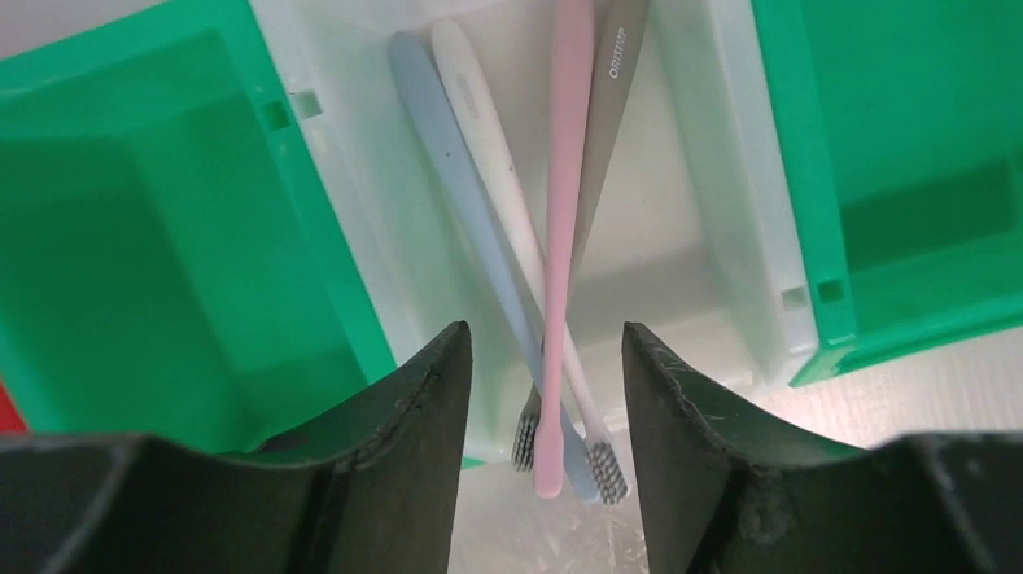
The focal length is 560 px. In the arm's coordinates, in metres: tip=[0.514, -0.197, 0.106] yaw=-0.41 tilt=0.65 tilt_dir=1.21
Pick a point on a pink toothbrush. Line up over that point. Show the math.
Pink toothbrush: pixel (567, 211)
Where the gripper would land: (551, 291)
Offset right in the image: about 0.005 m
Offset up in the image: about 0.026 m
Image right, in the arm's axes = (cos(yaw), sin(yaw)) = (cos(-0.41), sin(-0.41)) = (0.917, -0.399)
Image up, in the arm's axes = (-sin(yaw), cos(yaw)) = (0.399, 0.917)
Move = offset right * image right + offset up * image up = 0.005 * (0.917, -0.399) + 0.026 * (0.399, 0.917) = (0.015, 0.022) m
Target = tip + move = (0.514, -0.197) + (0.015, 0.022) = (0.529, -0.175) m
Length of the move = sqrt(0.015^2 + 0.022^2) = 0.027 m
Lined up already (within 0.02 m)? 0.027 >= 0.02, so no
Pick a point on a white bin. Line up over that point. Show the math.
White bin: pixel (676, 211)
Where the gripper would land: (551, 291)
Offset right in the image: about 0.049 m
Offset up in the image: about 0.021 m
Image right, in the arm's axes = (cos(yaw), sin(yaw)) = (cos(-0.41), sin(-0.41)) = (0.917, -0.399)
Image up, in the arm's axes = (-sin(yaw), cos(yaw)) = (0.399, 0.917)
Move = offset right * image right + offset up * image up = 0.049 * (0.917, -0.399) + 0.021 * (0.399, 0.917) = (0.053, 0.000) m
Target = tip + move = (0.514, -0.197) + (0.053, 0.000) = (0.567, -0.197) m
Length of the move = sqrt(0.053^2 + 0.000^2) = 0.053 m
Lined up already (within 0.02 m)? 0.053 >= 0.02, so no
